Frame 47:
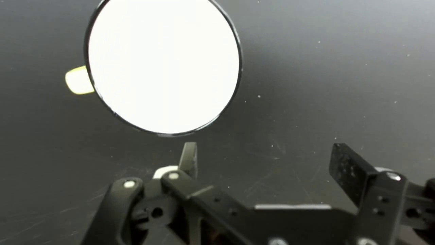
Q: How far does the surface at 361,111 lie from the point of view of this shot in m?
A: about 0.265 metres
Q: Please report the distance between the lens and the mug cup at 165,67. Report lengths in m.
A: about 0.153 metres
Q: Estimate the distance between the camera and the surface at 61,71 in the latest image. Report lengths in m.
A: about 0.237 metres
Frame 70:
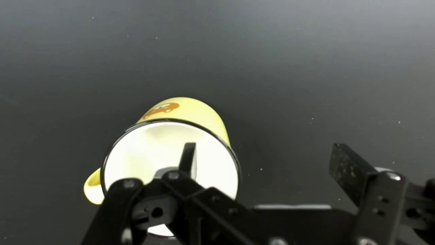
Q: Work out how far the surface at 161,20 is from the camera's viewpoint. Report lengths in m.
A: about 0.216 metres
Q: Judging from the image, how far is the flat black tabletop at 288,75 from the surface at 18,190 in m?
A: about 0.305 metres
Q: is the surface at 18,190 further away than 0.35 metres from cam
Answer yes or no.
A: no
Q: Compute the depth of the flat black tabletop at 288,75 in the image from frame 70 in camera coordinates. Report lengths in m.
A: about 0.237 metres
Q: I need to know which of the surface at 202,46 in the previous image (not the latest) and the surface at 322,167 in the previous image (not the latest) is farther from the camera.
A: the surface at 322,167 in the previous image (not the latest)
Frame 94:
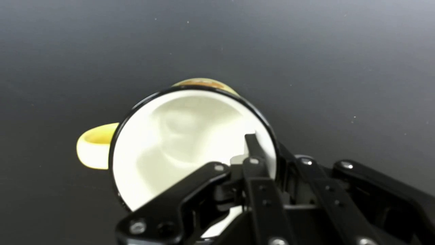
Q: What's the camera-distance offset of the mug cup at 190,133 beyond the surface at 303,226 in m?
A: about 0.104 metres
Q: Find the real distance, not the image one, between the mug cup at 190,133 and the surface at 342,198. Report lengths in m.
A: about 0.121 metres
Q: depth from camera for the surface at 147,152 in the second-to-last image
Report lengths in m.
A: about 0.173 metres
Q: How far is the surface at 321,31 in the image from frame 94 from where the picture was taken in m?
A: about 0.203 metres
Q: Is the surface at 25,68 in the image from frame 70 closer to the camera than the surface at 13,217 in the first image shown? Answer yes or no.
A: yes
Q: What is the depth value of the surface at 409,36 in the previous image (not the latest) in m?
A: about 0.229 metres
